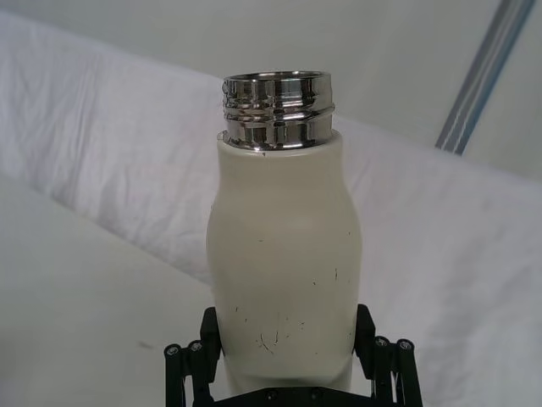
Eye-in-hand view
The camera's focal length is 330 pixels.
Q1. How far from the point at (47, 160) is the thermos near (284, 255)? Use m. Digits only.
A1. 0.772

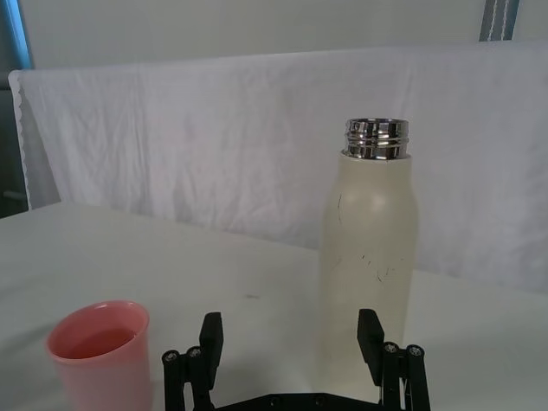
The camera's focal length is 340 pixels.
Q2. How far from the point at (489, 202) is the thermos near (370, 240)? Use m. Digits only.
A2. 0.370

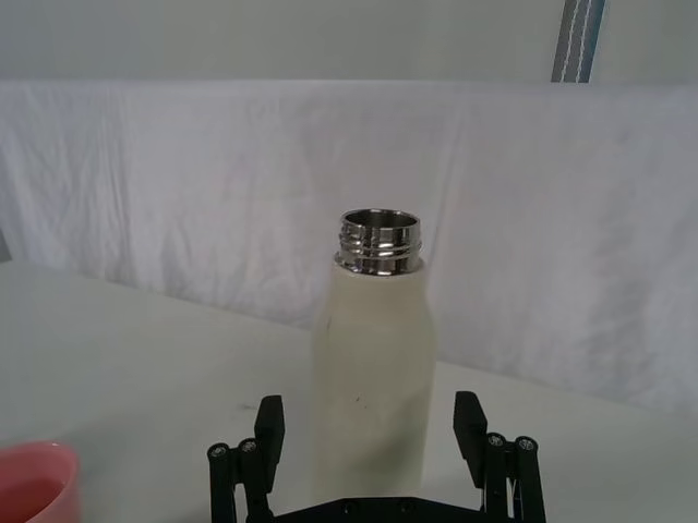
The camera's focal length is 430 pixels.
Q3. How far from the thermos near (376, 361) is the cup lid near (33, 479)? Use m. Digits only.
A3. 0.225

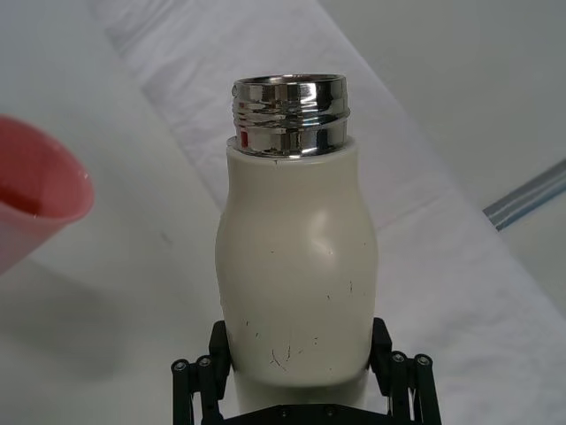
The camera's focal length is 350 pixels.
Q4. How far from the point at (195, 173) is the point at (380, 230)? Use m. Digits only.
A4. 0.299

